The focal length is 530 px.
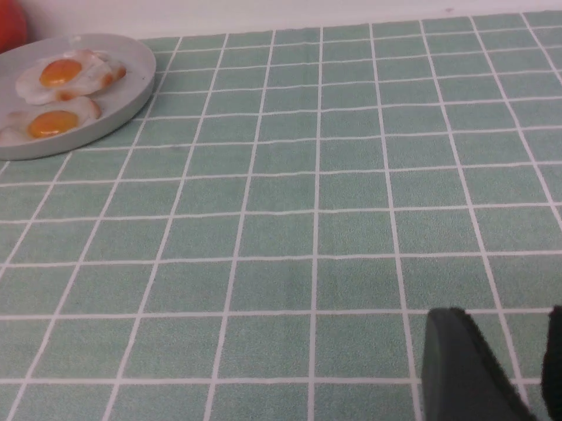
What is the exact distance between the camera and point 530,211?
1.057ft

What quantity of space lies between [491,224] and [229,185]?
174mm

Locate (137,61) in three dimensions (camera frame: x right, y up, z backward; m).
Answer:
(-0.135, 0.141, -0.510)

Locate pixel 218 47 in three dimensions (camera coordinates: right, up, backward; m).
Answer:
(-0.063, 0.163, -0.536)

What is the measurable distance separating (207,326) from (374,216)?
4.90 inches

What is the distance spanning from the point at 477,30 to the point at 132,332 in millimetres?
416

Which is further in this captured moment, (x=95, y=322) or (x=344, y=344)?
(x=95, y=322)

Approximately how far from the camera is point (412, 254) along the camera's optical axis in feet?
1.009

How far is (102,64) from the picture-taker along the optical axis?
50.9 cm

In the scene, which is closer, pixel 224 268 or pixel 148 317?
pixel 148 317

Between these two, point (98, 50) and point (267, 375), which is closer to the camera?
point (267, 375)

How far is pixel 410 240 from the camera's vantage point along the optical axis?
1.036 ft

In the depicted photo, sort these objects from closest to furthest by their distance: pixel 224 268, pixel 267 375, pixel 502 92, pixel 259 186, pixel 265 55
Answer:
pixel 267 375
pixel 224 268
pixel 259 186
pixel 502 92
pixel 265 55

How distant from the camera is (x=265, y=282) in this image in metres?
0.304

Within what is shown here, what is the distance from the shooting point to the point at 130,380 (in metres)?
0.267

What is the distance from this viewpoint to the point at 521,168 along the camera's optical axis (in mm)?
352

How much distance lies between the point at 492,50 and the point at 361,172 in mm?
205

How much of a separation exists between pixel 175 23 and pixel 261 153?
243 millimetres

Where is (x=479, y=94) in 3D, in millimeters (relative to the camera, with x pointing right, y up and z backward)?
(159, 93, -423)

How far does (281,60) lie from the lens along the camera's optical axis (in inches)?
19.77

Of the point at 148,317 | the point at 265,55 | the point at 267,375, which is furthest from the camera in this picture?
the point at 265,55

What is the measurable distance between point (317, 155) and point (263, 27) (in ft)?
0.747

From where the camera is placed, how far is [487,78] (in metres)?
0.439
